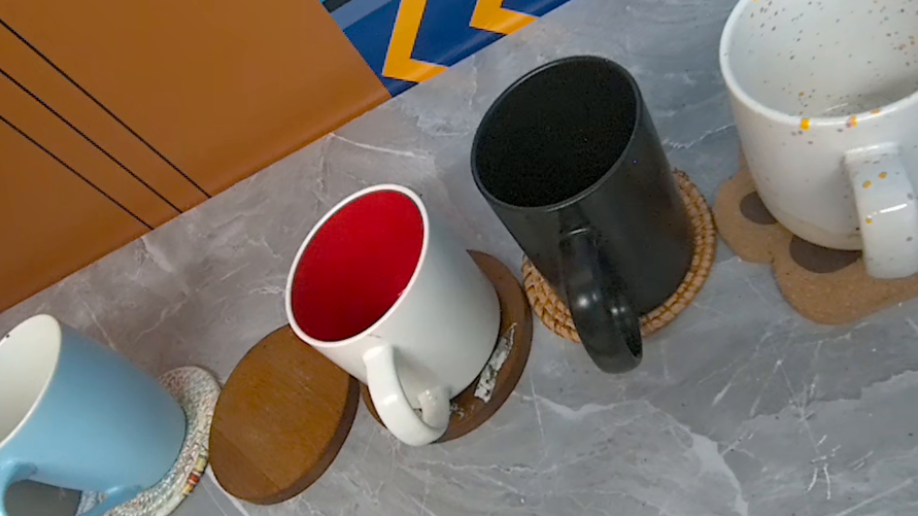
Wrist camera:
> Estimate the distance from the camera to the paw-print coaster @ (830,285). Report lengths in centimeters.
I'd say 31.1 centimetres.
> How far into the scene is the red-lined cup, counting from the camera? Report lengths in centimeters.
Somewhere near 31.4 centimetres.
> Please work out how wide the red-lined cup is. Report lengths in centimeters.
The red-lined cup: about 11.0 centimetres.
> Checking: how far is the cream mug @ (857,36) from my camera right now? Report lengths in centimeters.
About 30.6 centimetres from the camera.
